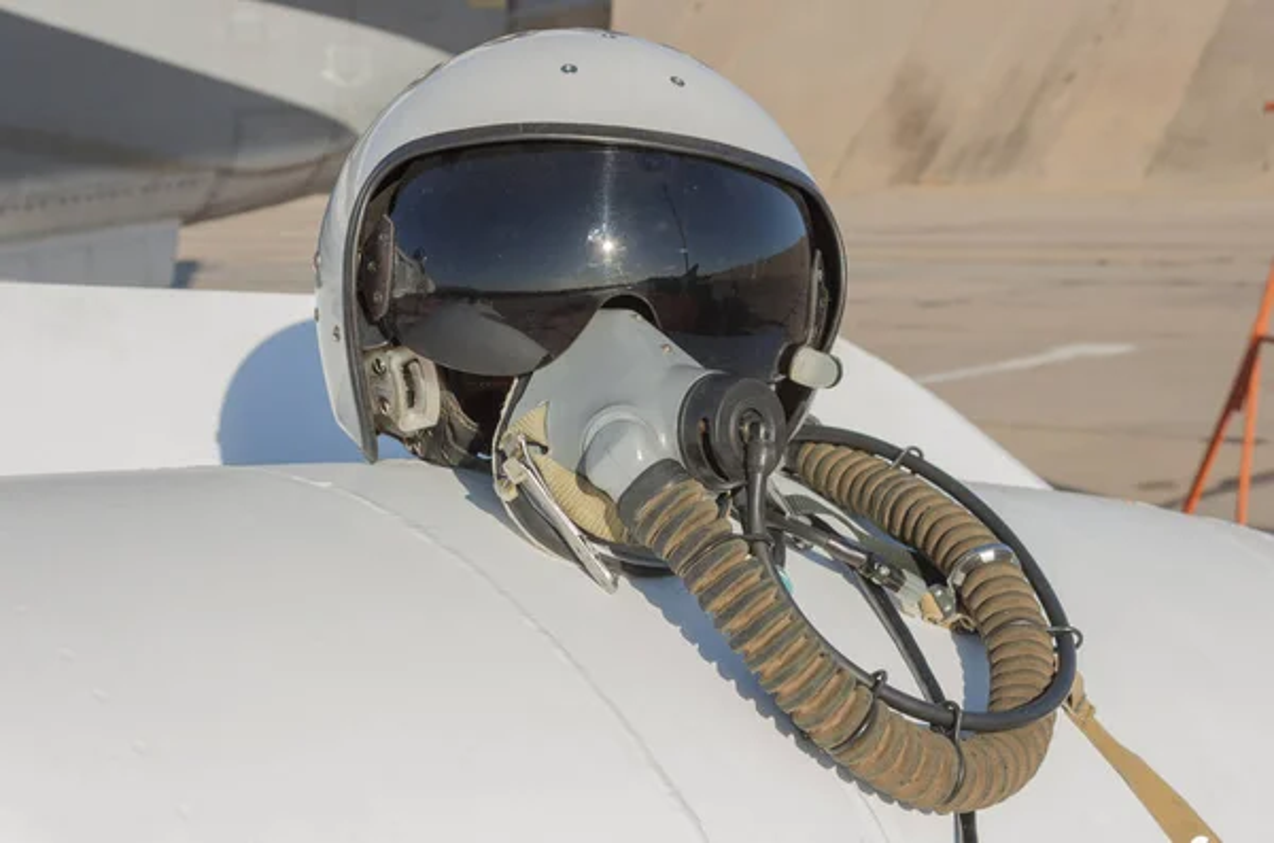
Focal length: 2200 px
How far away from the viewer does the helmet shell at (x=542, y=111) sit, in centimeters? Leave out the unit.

110.2

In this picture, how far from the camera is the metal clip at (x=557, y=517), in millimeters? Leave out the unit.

1031

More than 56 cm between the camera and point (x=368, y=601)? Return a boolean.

true

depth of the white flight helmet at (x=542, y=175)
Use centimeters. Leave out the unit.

109.8

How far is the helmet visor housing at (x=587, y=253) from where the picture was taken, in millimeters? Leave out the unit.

1089

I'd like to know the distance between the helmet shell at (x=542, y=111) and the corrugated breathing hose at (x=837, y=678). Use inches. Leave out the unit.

13.0

